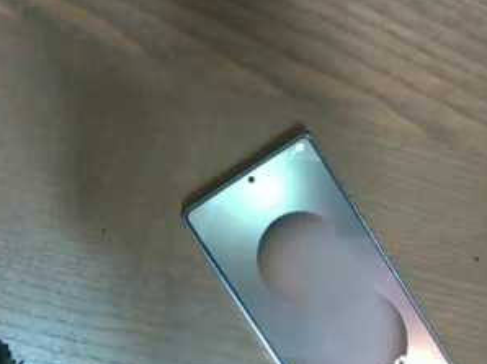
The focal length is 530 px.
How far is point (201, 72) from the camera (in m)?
0.271
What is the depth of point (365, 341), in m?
0.271
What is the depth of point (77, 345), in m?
0.241
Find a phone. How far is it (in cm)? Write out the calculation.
Pixel: (299, 263)
Edge pixels: (265, 345), (392, 264)
Size in the image = sqrt((392 - 265)^2 + (345 - 264)^2) = 151 px
Actual size: about 7.8 cm
Depth = focal length * actual size / size in the image = 530 * 7.8 / 151 = 27.4 cm
